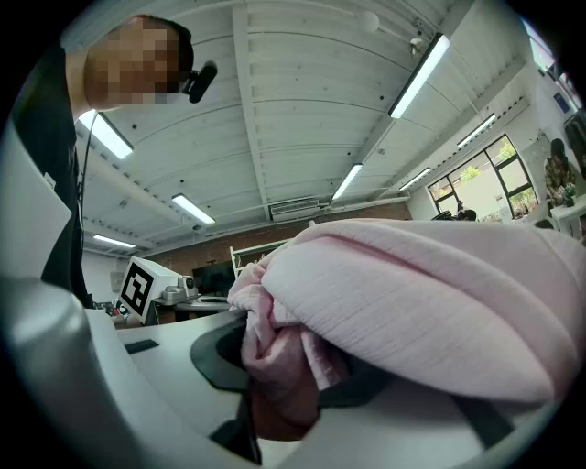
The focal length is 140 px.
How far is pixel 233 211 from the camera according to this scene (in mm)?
3689

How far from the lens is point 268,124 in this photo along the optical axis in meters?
1.572

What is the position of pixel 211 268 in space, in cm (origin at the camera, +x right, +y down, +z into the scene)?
(-244.0, 86.0, 359.7)

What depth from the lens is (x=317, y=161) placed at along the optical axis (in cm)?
262.6

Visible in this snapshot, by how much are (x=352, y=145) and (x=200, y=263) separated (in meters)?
5.309

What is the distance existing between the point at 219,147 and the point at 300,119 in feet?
4.116

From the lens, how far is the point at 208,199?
9.213 feet

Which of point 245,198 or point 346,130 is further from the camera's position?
point 245,198

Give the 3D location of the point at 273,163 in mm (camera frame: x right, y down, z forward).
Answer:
(-415, -1421, 2389)

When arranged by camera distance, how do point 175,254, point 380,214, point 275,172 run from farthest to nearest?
point 380,214 > point 175,254 > point 275,172

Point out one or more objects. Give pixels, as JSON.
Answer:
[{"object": "cloth", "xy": [430, 302]}]

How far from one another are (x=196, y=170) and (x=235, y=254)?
2356 mm

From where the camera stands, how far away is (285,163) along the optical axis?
247.6 centimetres

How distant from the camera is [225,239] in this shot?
4.301 metres

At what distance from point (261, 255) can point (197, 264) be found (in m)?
2.239

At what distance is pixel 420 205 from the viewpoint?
438.4 cm

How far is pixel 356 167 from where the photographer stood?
2371 millimetres
